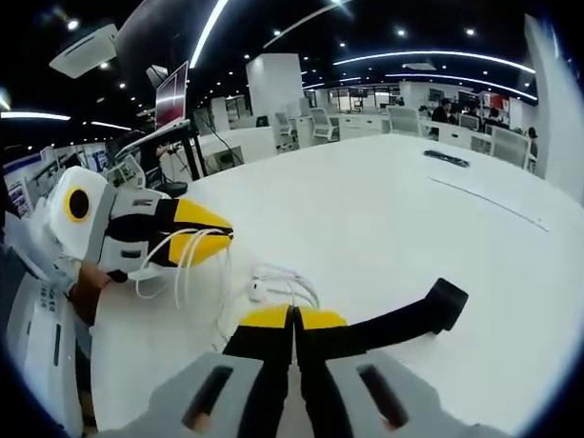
1. From the camera's point of view, which is nearer: pixel column 415, row 355 or pixel column 157, row 143?
Going with pixel column 415, row 355.
2. Which one is closer to the lens, pixel column 392, row 135 or pixel column 331, row 333, in this image?
pixel column 331, row 333
3. Camera-to-pixel column 152, row 202 range, in millimetres?
The camera is 139 millimeters from pixel column 152, row 202.
4. Of pixel column 418, row 348 and pixel column 355, row 215, which lies nearer to the camera?
Pixel column 418, row 348 is the nearer one.
5. What's the 3D distance pixel column 152, row 202 to pixel column 415, row 355, in millimetres?
About 229 millimeters apart.
